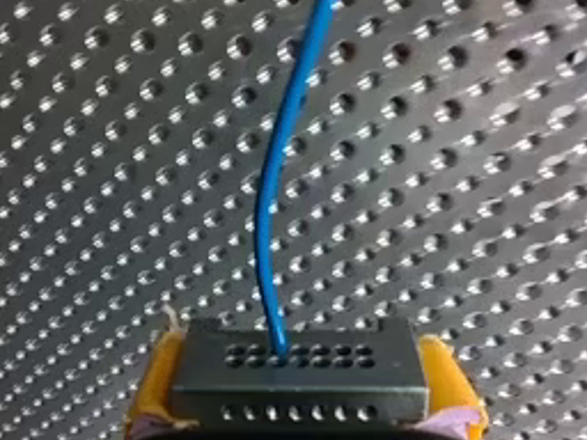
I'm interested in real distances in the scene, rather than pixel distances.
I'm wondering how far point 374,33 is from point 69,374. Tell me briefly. About 27.1 centimetres.
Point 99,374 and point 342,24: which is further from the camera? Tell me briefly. Farther: point 99,374
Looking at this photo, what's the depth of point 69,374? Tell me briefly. 40.4 centimetres from the camera.
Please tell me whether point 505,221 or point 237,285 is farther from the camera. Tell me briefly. Point 237,285, by depth.
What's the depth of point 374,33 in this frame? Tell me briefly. 25.5 centimetres or so.
